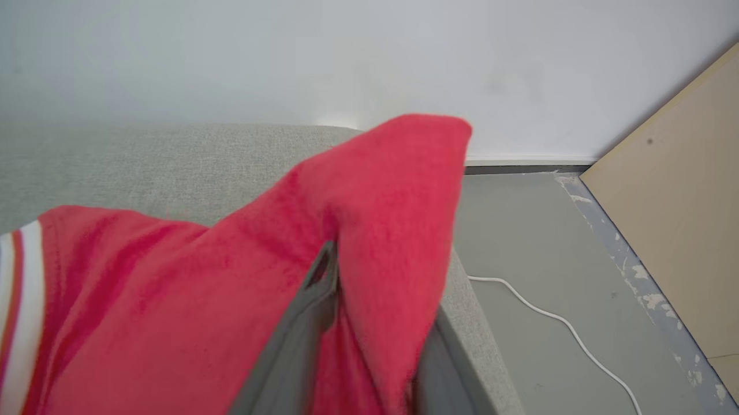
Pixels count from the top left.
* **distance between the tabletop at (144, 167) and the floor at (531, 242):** 940 millimetres.
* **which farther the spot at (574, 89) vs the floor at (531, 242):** The floor at (531, 242).
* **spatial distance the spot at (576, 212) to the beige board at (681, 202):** 302 millimetres.
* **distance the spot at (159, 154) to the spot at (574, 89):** 789 millimetres.
